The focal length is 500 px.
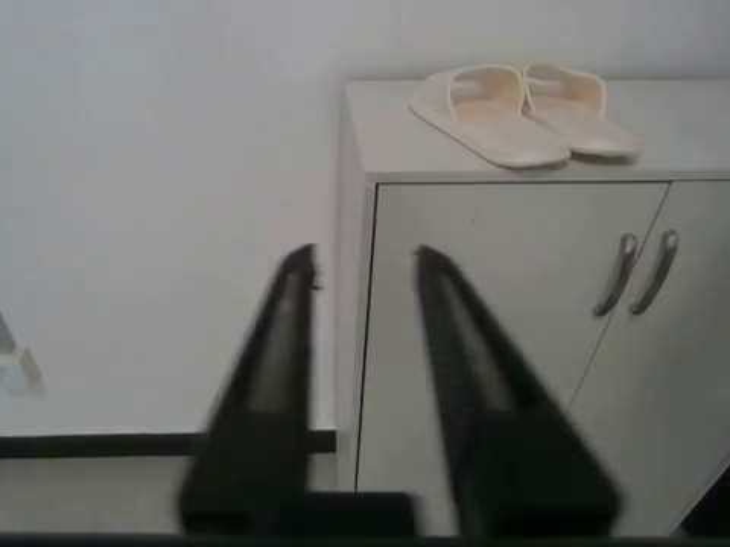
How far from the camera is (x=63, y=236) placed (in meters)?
0.630

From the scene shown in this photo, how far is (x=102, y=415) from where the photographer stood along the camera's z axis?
0.828 m

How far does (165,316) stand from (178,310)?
0.025m

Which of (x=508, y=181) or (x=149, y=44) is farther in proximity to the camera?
(x=149, y=44)

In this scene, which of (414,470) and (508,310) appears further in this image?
(414,470)

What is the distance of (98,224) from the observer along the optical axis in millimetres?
628

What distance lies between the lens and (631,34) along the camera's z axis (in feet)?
1.989

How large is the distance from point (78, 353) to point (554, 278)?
700mm

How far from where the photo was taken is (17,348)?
2.371 feet

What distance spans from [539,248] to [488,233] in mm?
50

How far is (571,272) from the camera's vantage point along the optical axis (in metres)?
0.444

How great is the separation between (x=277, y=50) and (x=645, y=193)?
1.304ft

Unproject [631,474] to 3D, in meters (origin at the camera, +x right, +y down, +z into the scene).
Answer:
(0.342, 0.260, 0.652)

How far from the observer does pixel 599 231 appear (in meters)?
0.424

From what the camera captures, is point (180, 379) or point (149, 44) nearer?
point (149, 44)

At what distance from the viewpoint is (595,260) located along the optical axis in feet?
1.443

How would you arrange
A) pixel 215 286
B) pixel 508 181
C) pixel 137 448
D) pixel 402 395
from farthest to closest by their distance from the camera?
pixel 137 448
pixel 215 286
pixel 402 395
pixel 508 181

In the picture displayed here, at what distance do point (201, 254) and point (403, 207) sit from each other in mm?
393

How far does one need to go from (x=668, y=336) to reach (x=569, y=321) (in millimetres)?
113

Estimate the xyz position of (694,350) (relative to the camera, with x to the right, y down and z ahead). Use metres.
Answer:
(0.336, 0.079, 0.526)

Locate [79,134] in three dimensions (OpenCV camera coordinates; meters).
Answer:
(-0.341, -0.166, 0.562)

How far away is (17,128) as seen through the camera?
54.7cm

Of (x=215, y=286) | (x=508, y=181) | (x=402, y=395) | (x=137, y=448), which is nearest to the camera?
(x=508, y=181)
